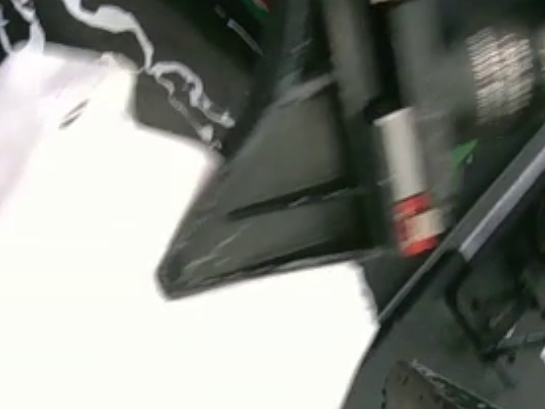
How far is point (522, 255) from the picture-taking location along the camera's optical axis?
1.568 ft

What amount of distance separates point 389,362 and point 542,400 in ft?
0.390

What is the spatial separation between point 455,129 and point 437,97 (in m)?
0.013

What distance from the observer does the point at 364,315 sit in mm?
285

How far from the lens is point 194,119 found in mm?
385

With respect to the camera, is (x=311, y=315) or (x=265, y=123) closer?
(x=265, y=123)

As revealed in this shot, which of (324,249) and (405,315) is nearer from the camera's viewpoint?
(324,249)

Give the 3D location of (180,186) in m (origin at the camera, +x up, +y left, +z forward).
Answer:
(0.006, 0.031, 0.255)

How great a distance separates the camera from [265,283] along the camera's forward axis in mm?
272

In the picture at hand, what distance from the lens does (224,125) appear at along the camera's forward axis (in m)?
0.393

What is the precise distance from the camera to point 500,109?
0.251 metres

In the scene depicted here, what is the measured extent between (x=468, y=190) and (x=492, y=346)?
0.315 feet

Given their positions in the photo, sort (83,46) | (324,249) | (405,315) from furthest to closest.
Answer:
(405,315)
(83,46)
(324,249)

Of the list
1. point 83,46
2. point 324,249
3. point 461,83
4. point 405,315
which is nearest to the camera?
point 461,83

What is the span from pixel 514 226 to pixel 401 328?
103mm

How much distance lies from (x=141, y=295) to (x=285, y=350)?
0.191 feet

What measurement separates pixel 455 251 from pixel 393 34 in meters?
0.250

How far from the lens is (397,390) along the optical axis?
0.140 m

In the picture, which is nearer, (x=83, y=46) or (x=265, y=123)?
(x=265, y=123)

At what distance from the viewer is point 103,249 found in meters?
0.249

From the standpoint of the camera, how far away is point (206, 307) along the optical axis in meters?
0.266

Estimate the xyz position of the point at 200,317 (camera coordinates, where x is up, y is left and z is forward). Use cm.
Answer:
(-3.9, 2.5, 26.6)

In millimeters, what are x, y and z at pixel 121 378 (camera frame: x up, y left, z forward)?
(-59, 51, 255)
